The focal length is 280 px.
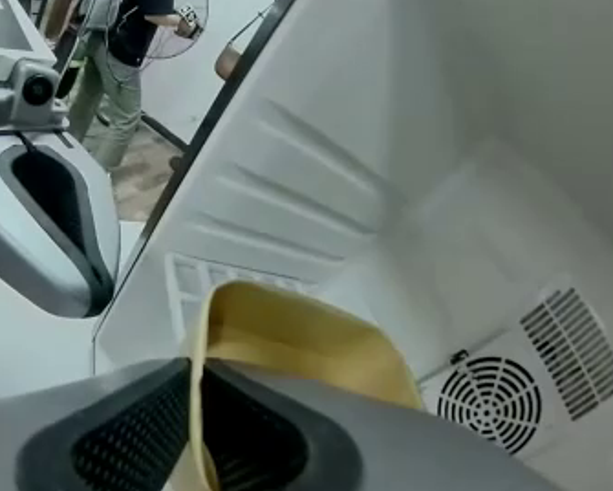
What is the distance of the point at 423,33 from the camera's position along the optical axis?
5.27 inches

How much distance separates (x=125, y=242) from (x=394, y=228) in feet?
1.368

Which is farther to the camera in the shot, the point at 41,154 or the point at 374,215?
the point at 374,215

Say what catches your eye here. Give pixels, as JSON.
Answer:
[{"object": "fan grille", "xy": [522, 370]}]

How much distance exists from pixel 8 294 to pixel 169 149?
219.2cm

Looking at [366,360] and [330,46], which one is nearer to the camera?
[330,46]

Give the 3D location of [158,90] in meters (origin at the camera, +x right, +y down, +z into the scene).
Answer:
(-1.226, -1.403, 1.980)

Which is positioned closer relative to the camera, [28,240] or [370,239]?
[28,240]

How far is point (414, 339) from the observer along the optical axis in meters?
0.253

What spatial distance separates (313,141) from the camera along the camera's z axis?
0.161m

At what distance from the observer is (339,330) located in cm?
19.7

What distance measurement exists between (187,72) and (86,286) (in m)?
2.516

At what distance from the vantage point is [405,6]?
0.118m

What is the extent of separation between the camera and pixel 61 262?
0.251 ft

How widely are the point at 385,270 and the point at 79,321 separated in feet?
1.212

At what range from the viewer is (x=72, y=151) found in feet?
0.372

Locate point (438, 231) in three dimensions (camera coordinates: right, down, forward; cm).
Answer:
(11.8, -1.1, 25.6)

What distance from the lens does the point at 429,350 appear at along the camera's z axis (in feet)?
0.793
